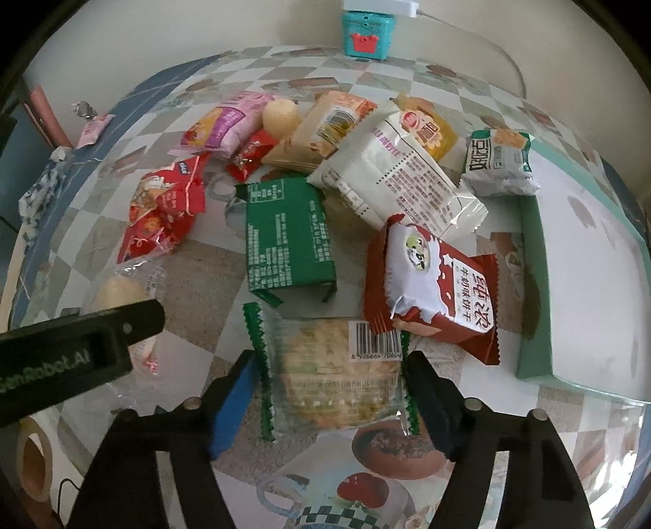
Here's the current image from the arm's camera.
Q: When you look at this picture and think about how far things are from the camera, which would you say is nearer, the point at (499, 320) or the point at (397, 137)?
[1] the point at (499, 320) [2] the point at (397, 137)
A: [2]
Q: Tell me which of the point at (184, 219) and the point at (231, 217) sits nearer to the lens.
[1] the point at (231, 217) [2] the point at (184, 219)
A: [2]
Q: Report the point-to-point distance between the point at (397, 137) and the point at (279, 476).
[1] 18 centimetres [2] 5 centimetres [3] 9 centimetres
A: [1]
